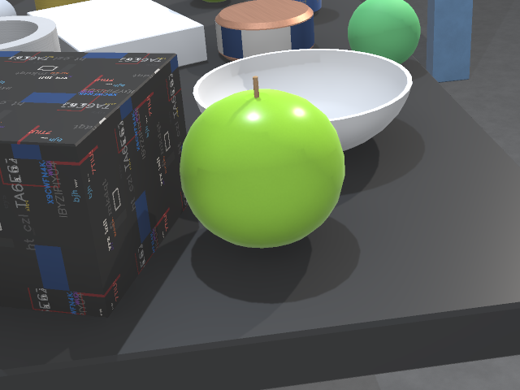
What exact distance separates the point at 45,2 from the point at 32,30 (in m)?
0.16

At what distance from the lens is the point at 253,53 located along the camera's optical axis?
0.68 meters

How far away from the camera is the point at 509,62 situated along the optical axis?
3.37 m

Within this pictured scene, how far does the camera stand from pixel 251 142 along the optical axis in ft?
1.24

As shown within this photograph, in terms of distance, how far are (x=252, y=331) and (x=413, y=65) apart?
364mm

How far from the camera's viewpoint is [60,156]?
340 mm

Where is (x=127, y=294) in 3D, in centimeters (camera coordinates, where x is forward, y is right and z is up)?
(39.2, -6.3, -4.8)

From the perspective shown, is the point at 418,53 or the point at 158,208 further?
the point at 418,53

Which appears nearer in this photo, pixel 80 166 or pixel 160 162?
pixel 80 166

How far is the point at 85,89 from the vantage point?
15.56 inches

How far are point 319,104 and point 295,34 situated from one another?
12.7 cm

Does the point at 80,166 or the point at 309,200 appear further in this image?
the point at 309,200

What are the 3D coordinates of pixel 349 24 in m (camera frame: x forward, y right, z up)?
(0.641, 0.070, 0.133)

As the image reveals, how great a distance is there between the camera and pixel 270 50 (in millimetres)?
678

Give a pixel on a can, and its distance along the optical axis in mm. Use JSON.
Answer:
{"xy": [264, 28], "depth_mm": 670}

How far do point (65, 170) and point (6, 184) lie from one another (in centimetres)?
3.1

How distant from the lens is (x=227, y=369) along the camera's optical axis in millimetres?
359

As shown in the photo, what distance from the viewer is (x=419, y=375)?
169.8 centimetres
